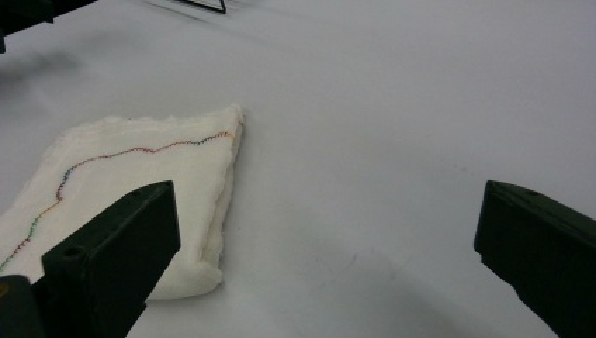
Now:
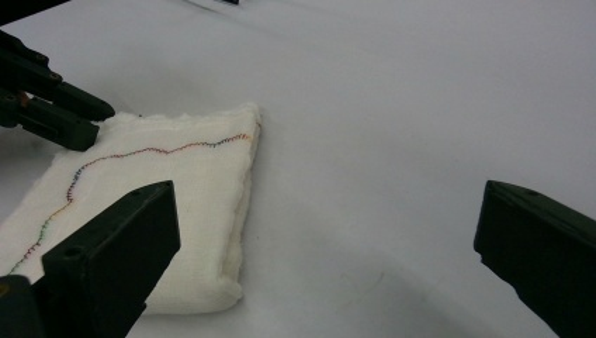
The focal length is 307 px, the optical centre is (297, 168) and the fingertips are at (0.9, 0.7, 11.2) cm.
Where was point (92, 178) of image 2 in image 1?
[81, 177]
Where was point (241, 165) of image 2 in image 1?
[222, 160]
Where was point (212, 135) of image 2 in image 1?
[197, 134]
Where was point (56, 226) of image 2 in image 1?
[46, 223]
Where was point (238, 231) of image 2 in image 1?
[219, 222]
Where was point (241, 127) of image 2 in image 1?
[224, 126]
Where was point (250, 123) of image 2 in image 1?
[233, 122]
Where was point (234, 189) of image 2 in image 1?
[215, 182]
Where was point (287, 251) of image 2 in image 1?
[266, 239]
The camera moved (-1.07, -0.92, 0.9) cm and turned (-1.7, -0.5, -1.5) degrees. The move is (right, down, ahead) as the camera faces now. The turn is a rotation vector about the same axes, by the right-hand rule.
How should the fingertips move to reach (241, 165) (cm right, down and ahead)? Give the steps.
Match in image 1: (222, 160)
Lens distortion: small
Without the rotation = (222, 160) rotated by (1.7, 0.5, 1.5) degrees = (225, 149)
Disparity in x = 225 − 241 = -16 px
Pixels from centre = 225 − 297 = -72 px
Depth = (focal length × move right − pixels from centre × move ahead) / disparity = (307 × (-1.07) − (-72) × 0.9) / (-16) = (-328.49 − (-64.8)) / (-16) = -263.69 / (-16) = 16.5 cm
Right of the camera = (x − centre x) × depth / focal length = (241 − 297) × 16.5 / 307 = -3.0 cm
Down from the camera = (y − centre y) × depth / focal length = (165 − 168) × 16.5 / 307 = -0.2 cm
From the fingertips = (right, down, depth) − fingertips = (-3.0, -0.2, 16.5) − (0.9, 0.7, 11.2) = (-3.9, -0.9, 5.3) cm
Between the fingers? no
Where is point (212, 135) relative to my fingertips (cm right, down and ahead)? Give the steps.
Match in image 1: (197, 134)
Lens distortion: small
Without the rotation = (197, 134) rotated by (1.7, 0.5, 1.5) degrees = (201, 122)
Disparity in y = 122 − 135 = -13 px
Pixels from centre = 122 − 168 = -46 px
Depth = (focal length × move down − pixels from centre × move ahead) / disparity = (307 × (-0.92) − (-46) × 0.9) / (-13) = (-282.44 − (-41.4)) / (-13) = -241.04 / (-13) = 18.5 cm
Right of the camera = (x − centre x) × depth / focal length = (212 − 297) × 18.5 / 307 = -5.1 cm
Down from the camera = (y − centre y) × depth / focal length = (135 − 168) × 18.5 / 307 = -2.0 cm
From the fingertips = (right, down, depth) − fingertips = (-5.1, -2.0, 18.5) − (0.9, 0.7, 11.2) = (-6.0, -2.7, 7.3) cm
Between the fingers? no
